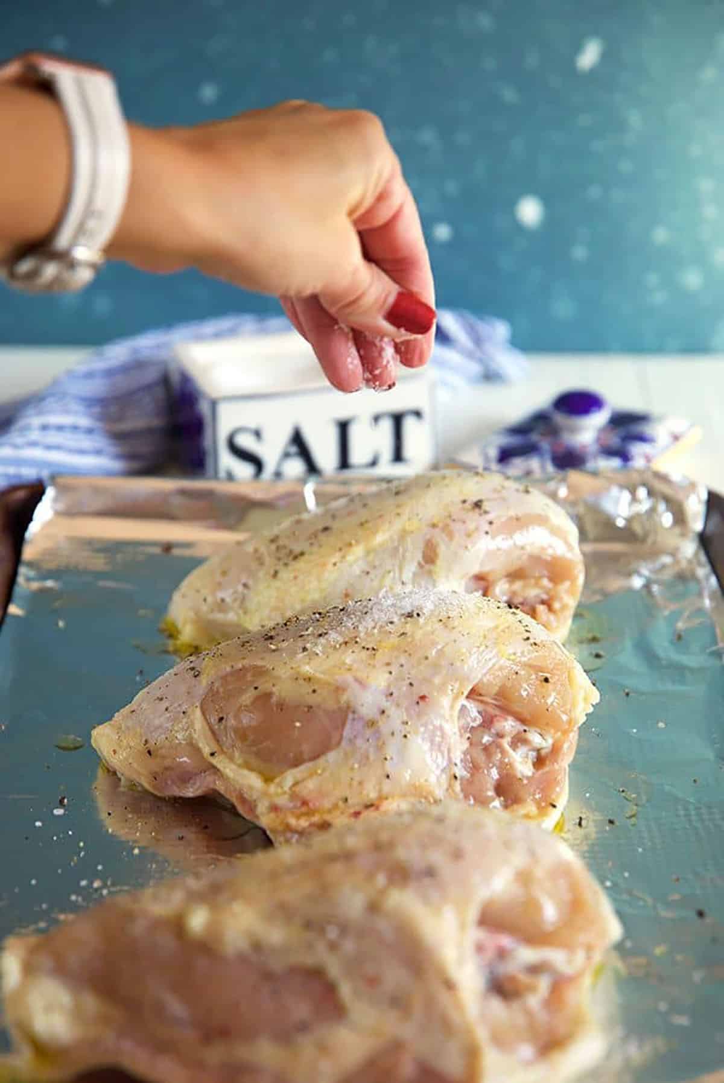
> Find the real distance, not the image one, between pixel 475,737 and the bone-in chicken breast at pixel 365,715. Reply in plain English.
My estimate is 4.6 cm.
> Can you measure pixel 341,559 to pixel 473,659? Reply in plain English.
Roughly 11.2 cm in a straight line.
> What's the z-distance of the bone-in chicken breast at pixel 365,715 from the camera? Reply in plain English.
71.2 cm from the camera.
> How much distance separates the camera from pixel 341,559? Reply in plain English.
The depth is 82.3 cm.
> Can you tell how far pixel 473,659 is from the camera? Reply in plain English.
I'd estimate 72.7 cm.
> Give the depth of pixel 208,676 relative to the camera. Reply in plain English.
Close to 74.0 cm.
